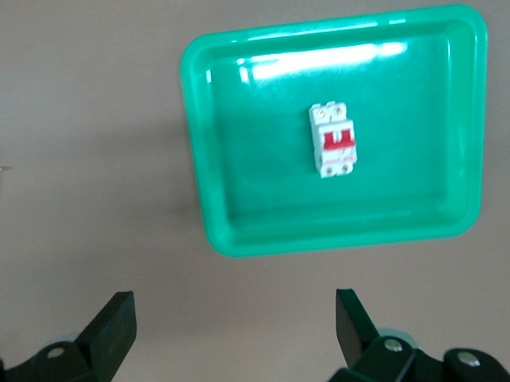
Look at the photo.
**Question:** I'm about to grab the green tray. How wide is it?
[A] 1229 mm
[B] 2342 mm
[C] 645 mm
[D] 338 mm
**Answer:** [D]

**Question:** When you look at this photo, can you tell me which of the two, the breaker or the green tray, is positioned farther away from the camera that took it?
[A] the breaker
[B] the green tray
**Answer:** [B]

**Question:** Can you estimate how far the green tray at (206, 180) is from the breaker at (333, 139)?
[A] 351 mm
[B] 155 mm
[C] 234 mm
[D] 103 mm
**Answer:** [B]

